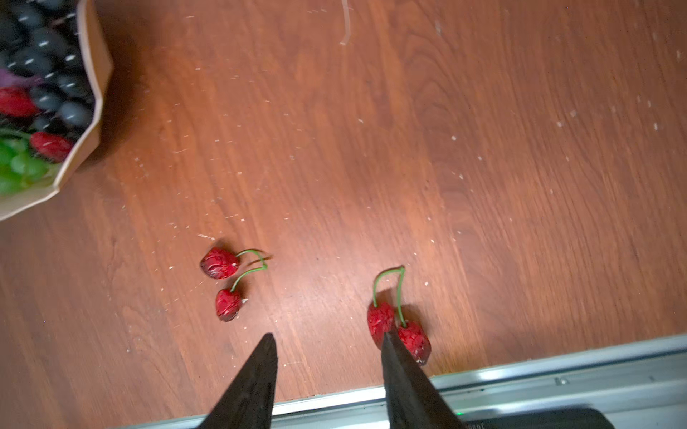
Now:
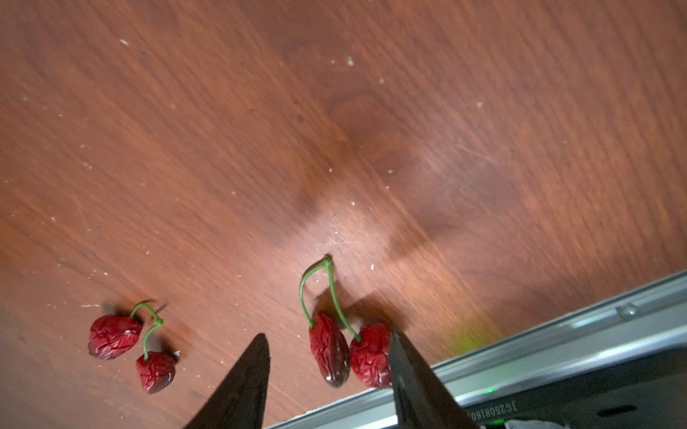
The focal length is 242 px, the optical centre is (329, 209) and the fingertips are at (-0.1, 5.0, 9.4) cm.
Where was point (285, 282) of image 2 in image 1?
[366, 273]
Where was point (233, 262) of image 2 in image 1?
[340, 246]
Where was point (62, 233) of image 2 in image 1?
[236, 183]
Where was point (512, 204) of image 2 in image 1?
[513, 275]
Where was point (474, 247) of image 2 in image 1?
[487, 293]
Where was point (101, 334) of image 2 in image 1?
[218, 257]
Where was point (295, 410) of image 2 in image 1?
[306, 391]
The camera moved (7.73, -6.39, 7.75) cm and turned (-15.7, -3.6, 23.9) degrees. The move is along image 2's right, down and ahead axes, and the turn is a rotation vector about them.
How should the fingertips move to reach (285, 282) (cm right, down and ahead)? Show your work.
Same point in image 1: (366, 273)
Lens distortion: small
With the camera's turn undone = (366, 273) rotated by (15.7, 3.6, -23.9) degrees = (389, 184)
Disparity in x = 389 - 285 = 104 px
Pixels from centre = 389 - 329 = 60 px
Depth = (focal length × move right - pixels from centre × move ahead) / disparity = (242 × 7.73 - 60 × 7.75) / 104 = (1870.66 - 465) / 104 = 1405.66 / 104 = 13.5 cm
Right of the camera ≈ -2.5 cm
Down from the camera ≈ 3.8 cm
Offset = (right, down, depth) - fingertips = (-2.5, 3.8, 13.5) - (-0.1, 5.0, 9.4) = (-2.4, -1.2, 4.1) cm
Between the fingers? no
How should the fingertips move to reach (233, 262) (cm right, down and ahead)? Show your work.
Same point in image 1: (340, 246)
Lens distortion: small
With the camera's turn undone = (340, 246) rotated by (15.7, 3.6, -23.9) degrees = (355, 170)
Disparity in x = 355 - 233 = 122 px
Pixels from centre = 355 - 329 = 26 px
Depth = (focal length × move right - pixels from centre × move ahead) / disparity = (242 × 7.73 - 26 × 7.75) / 122 = (1870.66 - 201.5) / 122 = 1669.16 / 122 = 13.7 cm
Right of the camera ≈ -5.4 cm
Down from the camera ≈ 2.8 cm
Offset = (right, down, depth) - fingertips = (-5.4, 2.8, 13.7) - (-0.1, 5.0, 9.4) = (-5.3, -2.2, 4.3) cm
Between the fingers? no
